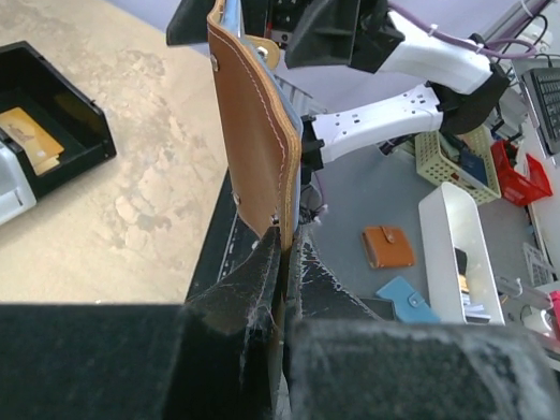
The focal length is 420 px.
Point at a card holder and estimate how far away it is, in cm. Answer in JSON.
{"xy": [386, 243], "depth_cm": 78.0}
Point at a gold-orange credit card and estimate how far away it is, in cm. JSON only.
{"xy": [41, 146], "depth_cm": 54.6}
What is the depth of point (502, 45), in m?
0.77
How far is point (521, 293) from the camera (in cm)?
92.5
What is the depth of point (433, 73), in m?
0.55
